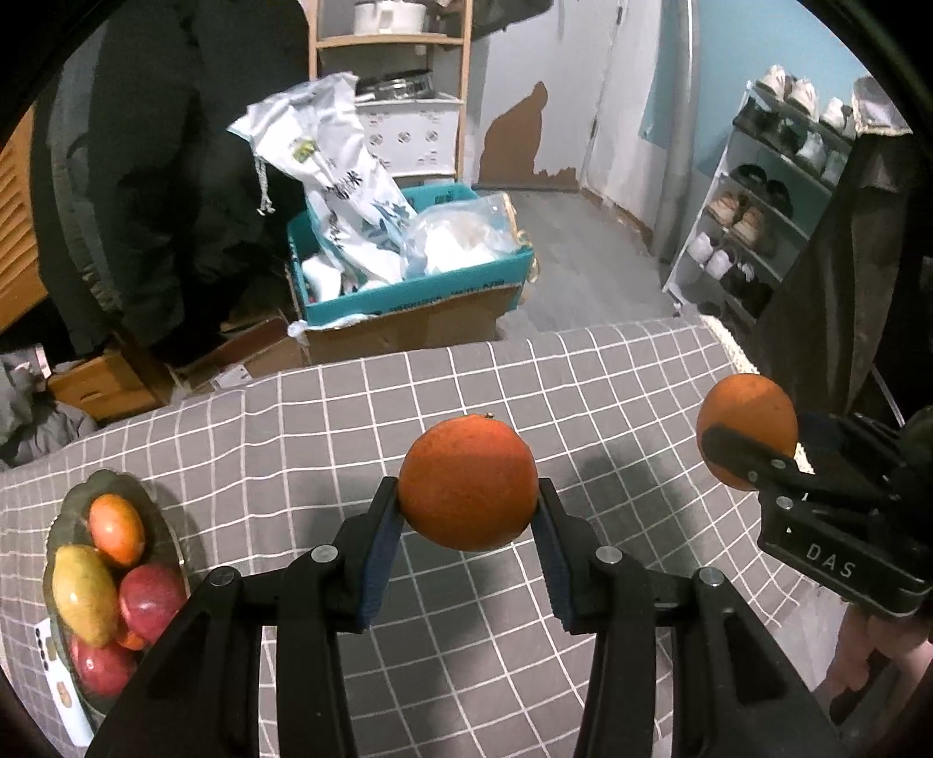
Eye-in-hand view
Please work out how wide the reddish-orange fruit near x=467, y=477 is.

41 mm

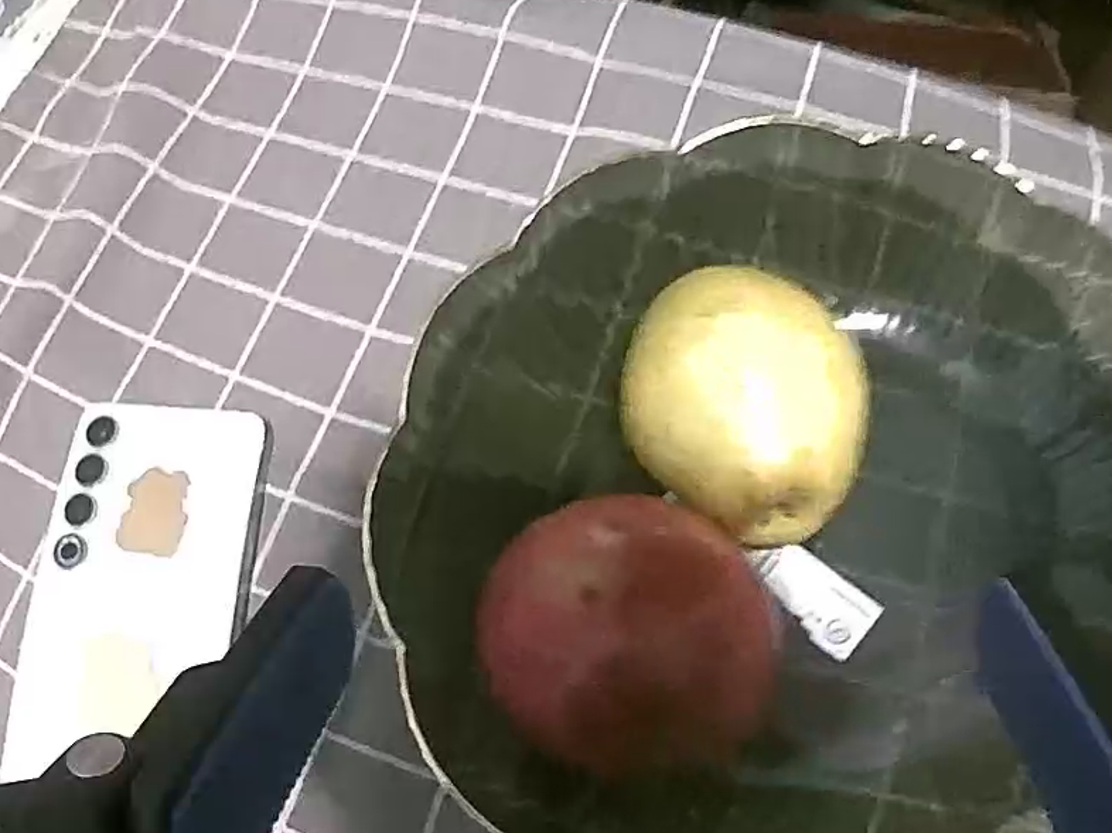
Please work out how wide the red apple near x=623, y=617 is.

69 mm

